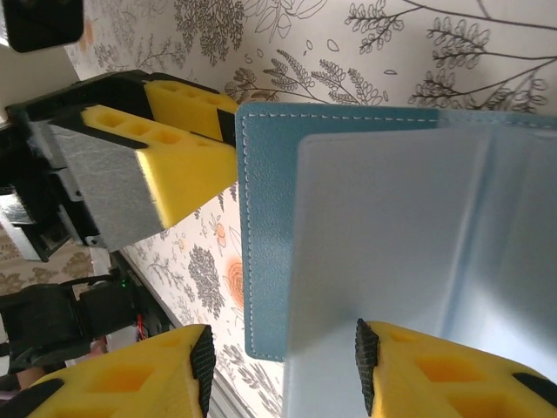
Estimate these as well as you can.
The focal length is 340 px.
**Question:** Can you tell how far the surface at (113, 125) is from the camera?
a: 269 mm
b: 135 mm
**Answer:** b

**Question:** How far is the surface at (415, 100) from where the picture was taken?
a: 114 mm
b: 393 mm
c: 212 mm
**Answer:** a

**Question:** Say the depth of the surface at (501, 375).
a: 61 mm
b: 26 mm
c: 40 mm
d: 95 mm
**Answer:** a

